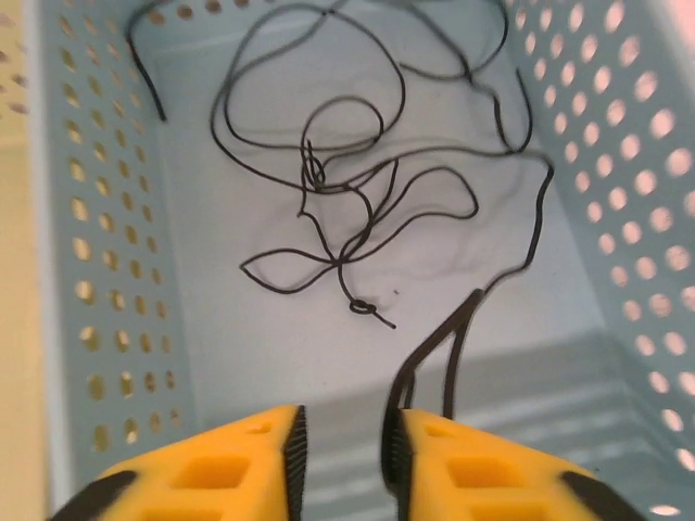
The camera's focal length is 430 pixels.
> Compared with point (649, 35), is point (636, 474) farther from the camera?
Yes.
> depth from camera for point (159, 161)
Point (159, 161) sits about 21.1 centimeters away.
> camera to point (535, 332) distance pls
19.5 centimeters from the camera.
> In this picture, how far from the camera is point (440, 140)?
Estimated at 21.5 centimeters.
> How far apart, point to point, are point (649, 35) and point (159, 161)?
Looks like 20.9 centimeters.
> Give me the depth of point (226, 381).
Around 19.3 centimeters.
